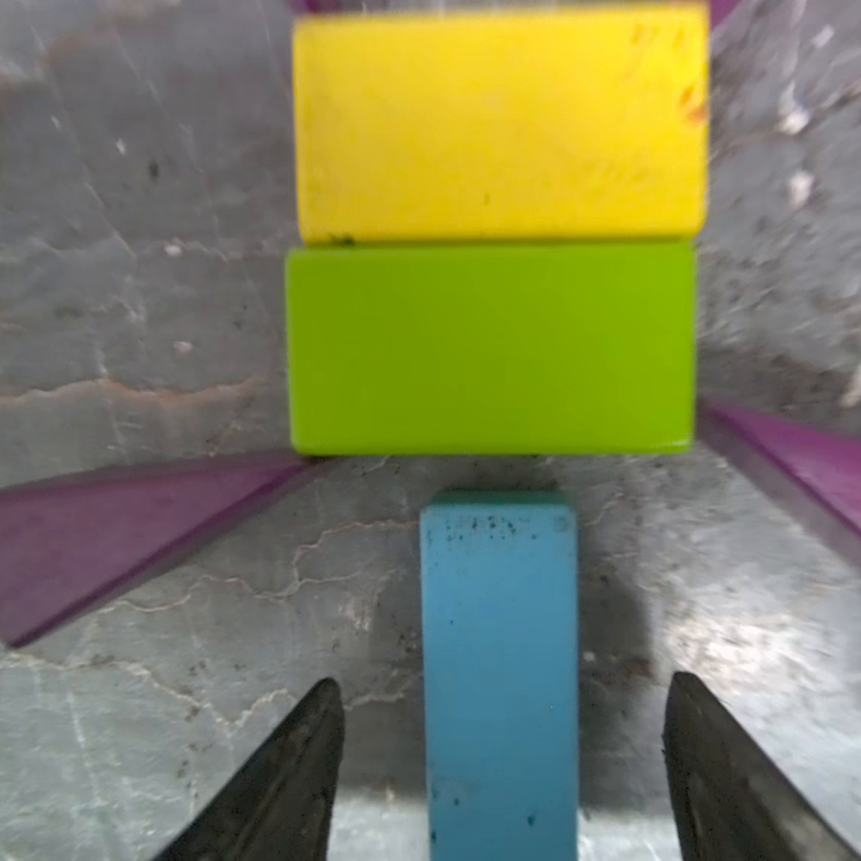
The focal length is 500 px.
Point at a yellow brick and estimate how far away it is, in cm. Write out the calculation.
Pixel: (527, 123)
Edges: (296, 127), (707, 118)
Span in pixels = √((707 − 296)² + (127 − 118)²) = 411 px
Actual span ≈ 5.9 cm
Distance from the camera = focal length × actual span / span in pixels = 500 × 5.9 / 411 = 7.2 cm
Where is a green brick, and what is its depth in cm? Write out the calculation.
Pixel: (487, 350)
Edges: (288, 349), (694, 347)
Span in pixels = √((694 − 288)² + (349 − 347)²) = 406 px
Actual span ≈ 6.0 cm
Distance from the camera = focal length × actual span / span in pixels = 500 × 6.0 / 406 = 7.4 cm
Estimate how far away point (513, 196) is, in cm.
7.2
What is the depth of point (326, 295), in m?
0.074
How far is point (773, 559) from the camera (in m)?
0.103
